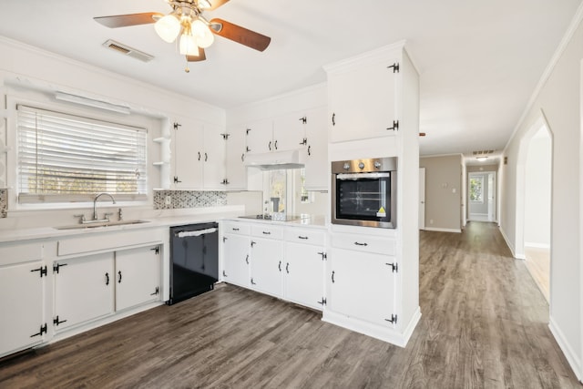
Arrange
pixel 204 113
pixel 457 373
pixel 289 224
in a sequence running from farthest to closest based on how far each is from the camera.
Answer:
pixel 204 113 > pixel 289 224 > pixel 457 373

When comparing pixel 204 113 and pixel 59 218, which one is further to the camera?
pixel 204 113

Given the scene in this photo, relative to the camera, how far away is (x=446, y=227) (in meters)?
8.49

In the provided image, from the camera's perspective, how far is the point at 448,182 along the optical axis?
27.7 ft

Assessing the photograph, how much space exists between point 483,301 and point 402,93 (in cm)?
264

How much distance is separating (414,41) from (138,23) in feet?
6.68

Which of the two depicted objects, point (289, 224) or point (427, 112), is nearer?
point (289, 224)

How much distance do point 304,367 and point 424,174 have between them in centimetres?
821

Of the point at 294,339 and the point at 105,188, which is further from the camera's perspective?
the point at 105,188

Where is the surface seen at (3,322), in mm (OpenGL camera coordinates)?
(-2119, -937, -2029)

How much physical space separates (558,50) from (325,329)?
10.5 ft

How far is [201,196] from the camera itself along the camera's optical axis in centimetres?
408

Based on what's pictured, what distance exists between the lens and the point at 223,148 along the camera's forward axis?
162 inches

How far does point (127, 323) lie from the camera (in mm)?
2664

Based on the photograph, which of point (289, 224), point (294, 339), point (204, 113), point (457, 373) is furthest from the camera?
point (204, 113)

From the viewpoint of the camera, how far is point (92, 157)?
3064 mm

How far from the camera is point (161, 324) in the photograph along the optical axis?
264cm

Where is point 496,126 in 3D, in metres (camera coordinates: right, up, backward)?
(3.79, 1.27, -5.12)

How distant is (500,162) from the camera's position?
360 inches

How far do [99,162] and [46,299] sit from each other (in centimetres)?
150

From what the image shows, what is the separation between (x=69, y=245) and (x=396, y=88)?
3094 mm

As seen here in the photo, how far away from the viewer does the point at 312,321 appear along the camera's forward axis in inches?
108

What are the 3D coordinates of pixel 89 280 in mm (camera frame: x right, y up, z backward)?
(-1847, -784, -2527)
